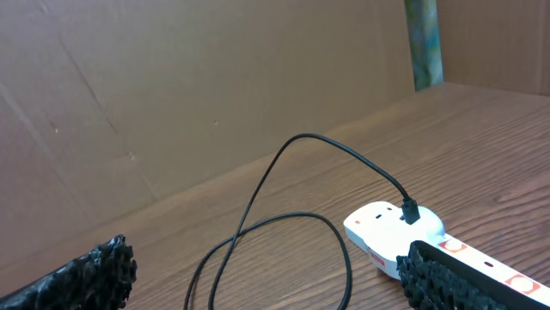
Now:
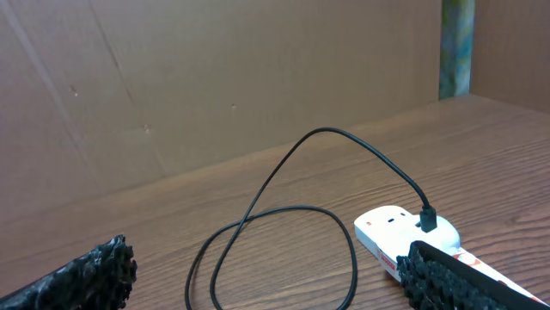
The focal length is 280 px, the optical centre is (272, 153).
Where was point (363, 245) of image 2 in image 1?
[355, 245]
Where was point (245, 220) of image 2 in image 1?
[238, 234]
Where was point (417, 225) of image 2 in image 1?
[401, 218]
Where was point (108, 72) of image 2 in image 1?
[87, 105]
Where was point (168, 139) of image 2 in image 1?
[155, 163]
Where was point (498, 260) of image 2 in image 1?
[484, 242]
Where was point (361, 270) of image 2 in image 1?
[355, 270]
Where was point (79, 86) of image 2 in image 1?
[59, 122]
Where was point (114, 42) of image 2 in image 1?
[89, 74]
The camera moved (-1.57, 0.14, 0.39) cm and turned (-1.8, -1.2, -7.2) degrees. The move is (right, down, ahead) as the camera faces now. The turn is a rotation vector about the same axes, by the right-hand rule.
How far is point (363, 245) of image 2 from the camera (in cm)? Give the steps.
Match in image 1: (355, 245)
Lens distortion: small
Corrected for the turn = (355, 245) rotated by (1.8, 1.2, 7.2) degrees = (349, 246)
Shift in x = 349 − 363 = -14 px
Pixels from centre = 349 − 272 = 77 px
Depth = (focal length × move right − pixels from centre × move ahead) / shift = (280 × (-1.57) − 77 × 0.39) / (-14) = (-439.6 − 30.03) / (-14) = -469.63 / (-14) = 33.5 cm
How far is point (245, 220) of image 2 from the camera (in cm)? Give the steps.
Match in image 1: (238, 234)
Lens distortion: small
Corrected for the turn = (238, 234) rotated by (1.8, 1.2, 7.2) degrees = (235, 220)
Shift in x = 235 − 245 = -10 px
Pixels from centre = 235 − 272 = -37 px
Depth = (focal length × move right − pixels from centre × move ahead) / shift = (280 × (-1.57) − (-37) × 0.39) / (-10) = (-439.6 − (-14.43)) / (-10) = -425.17 / (-10) = 42.5 cm
